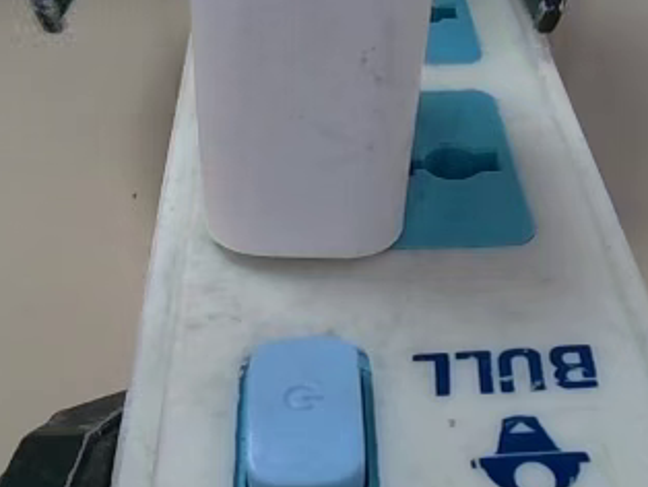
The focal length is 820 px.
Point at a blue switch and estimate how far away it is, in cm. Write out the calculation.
Location: (302, 428)
Endpoints: (236, 428), (372, 428)
Size in pixels = 372 - 236 = 136 px
Physical size ≈ 1.2 cm
Depth = focal length · physical size / size in pixels = 820 · 1.2 / 136 = 7.2 cm
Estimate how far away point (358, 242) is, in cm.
9.0
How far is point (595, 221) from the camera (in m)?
0.095
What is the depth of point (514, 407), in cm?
7.7
